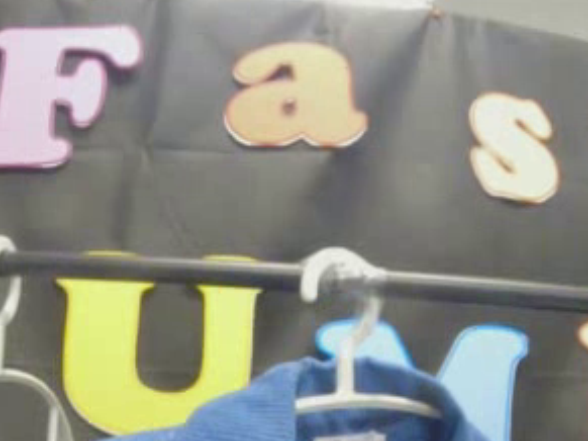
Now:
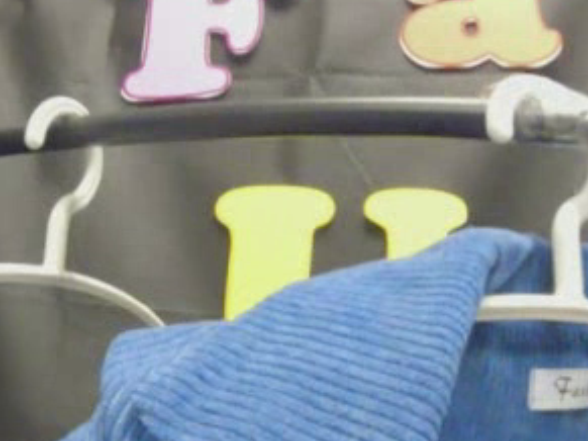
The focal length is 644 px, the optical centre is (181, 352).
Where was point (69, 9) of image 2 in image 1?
out of view
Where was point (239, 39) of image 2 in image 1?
[81, 112]
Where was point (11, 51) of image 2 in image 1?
out of view
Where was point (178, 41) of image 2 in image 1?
[26, 110]
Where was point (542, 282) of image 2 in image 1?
[328, 387]
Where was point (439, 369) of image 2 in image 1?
out of view
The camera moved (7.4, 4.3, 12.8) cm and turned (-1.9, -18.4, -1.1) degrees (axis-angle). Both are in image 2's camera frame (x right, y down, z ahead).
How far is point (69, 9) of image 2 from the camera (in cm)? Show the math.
Same point in image 1: out of view, so can't triangulate
Estimated depth ≈ 97.6 cm
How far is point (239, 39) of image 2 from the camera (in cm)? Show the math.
Same point in image 1: (81, 112)
Lens distortion: too large to triangulate
Estimated depth ≈ 87.1 cm
